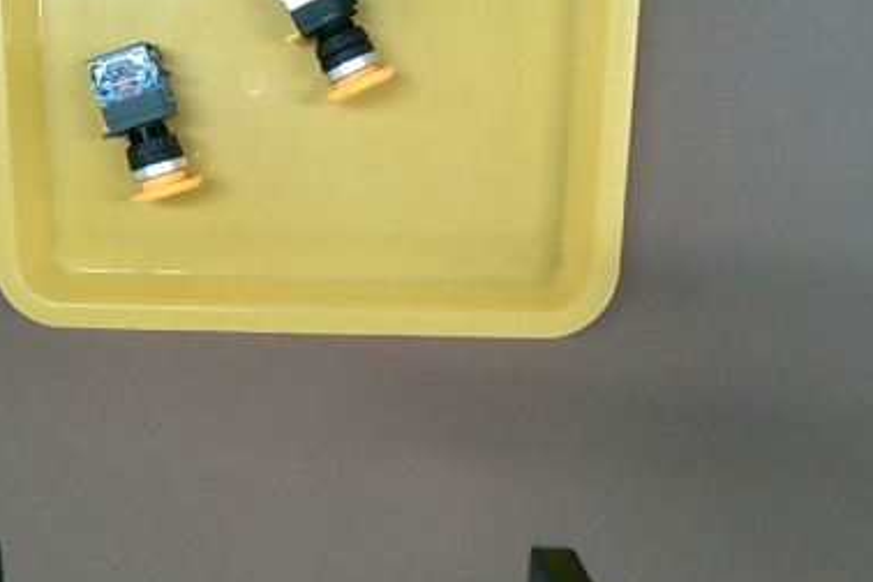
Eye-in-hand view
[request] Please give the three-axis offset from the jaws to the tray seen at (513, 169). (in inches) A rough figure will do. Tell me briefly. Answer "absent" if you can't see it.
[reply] Looks like 4 inches right, 2 inches up and 13 inches forward.
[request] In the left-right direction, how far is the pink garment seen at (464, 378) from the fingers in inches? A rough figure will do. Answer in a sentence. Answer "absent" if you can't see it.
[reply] absent
